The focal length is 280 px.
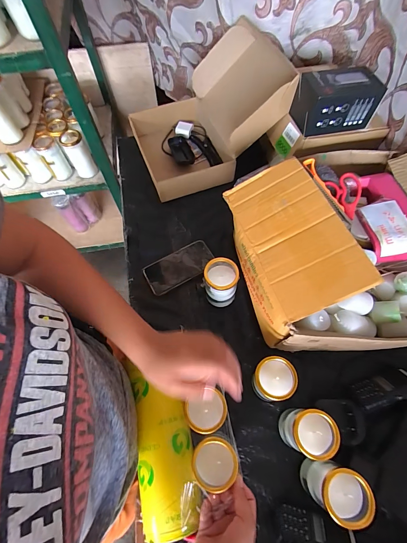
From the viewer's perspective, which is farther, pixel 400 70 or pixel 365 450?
pixel 400 70

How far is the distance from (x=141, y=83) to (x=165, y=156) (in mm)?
529

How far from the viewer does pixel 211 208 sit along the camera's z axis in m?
0.71

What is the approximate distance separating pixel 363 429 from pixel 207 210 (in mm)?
552

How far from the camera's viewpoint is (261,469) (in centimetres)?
47.0

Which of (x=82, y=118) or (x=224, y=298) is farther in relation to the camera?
(x=82, y=118)

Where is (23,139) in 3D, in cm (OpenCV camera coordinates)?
(-55.6, -40.6, 85.0)

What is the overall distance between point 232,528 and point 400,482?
0.28 meters

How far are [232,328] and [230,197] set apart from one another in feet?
0.88

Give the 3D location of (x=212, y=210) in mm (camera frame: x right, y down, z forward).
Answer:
(24, -154, 703)

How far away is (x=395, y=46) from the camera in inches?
22.88

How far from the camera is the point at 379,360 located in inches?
20.88

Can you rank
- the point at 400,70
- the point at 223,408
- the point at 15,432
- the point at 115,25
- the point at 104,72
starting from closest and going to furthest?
the point at 15,432 < the point at 223,408 < the point at 400,70 < the point at 115,25 < the point at 104,72

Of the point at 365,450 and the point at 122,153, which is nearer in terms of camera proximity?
the point at 365,450

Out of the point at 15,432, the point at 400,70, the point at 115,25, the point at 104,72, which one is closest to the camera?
the point at 15,432

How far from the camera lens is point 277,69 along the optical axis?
0.63m

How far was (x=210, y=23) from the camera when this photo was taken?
73.4 centimetres

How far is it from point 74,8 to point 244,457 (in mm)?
1300

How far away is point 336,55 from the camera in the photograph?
75.0 cm

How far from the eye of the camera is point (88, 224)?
1371mm

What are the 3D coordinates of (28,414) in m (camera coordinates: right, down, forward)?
(-0.118, 0.097, 0.186)

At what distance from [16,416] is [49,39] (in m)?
0.74

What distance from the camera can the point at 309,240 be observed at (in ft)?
1.48
